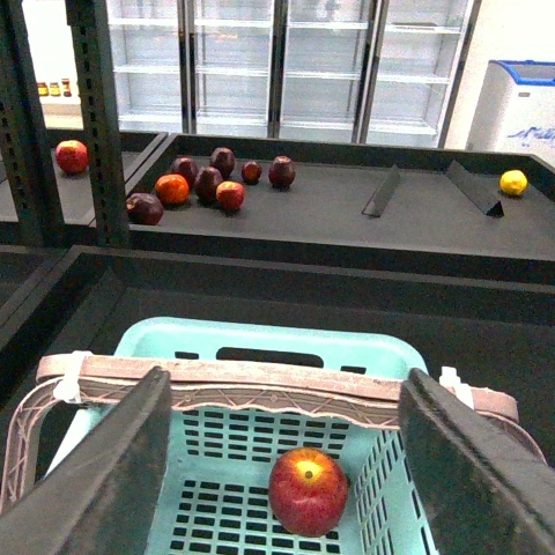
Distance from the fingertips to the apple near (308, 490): 386 millimeters.
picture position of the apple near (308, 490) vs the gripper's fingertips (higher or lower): Lower.
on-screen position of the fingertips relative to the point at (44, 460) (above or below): Above.
